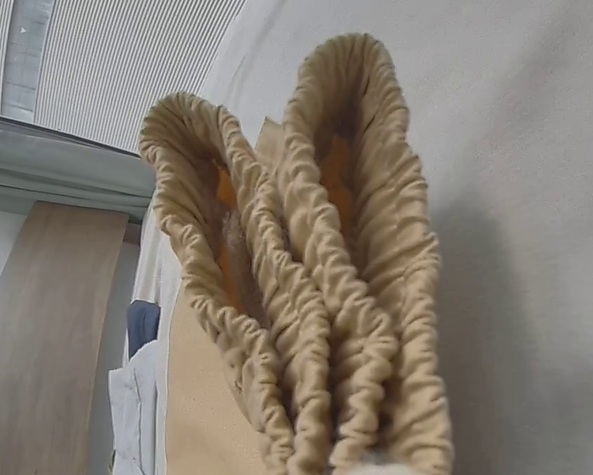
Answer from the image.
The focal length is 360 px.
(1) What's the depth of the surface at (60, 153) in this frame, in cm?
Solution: 122 centimetres
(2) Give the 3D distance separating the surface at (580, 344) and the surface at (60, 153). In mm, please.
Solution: 1513 millimetres
